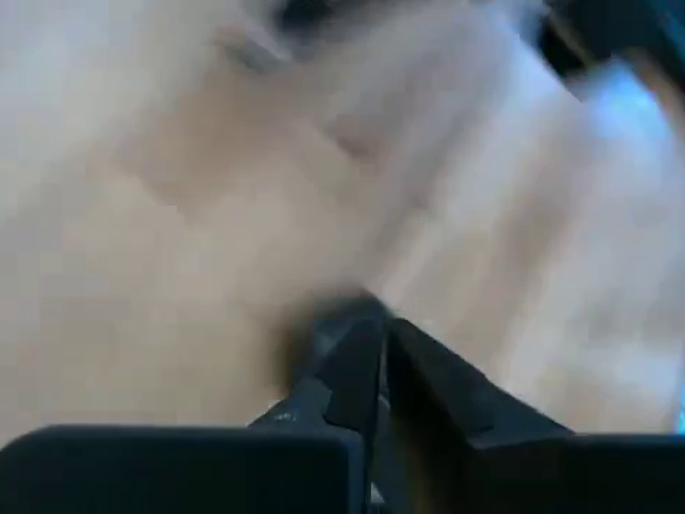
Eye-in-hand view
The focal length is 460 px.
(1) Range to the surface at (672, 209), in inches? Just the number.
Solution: 14.4
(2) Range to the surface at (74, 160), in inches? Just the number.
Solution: 7.0
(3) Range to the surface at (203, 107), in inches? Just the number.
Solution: 8.0
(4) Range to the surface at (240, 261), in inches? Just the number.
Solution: 8.0
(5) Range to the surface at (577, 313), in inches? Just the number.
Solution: 11.8
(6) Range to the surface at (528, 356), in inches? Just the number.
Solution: 10.8
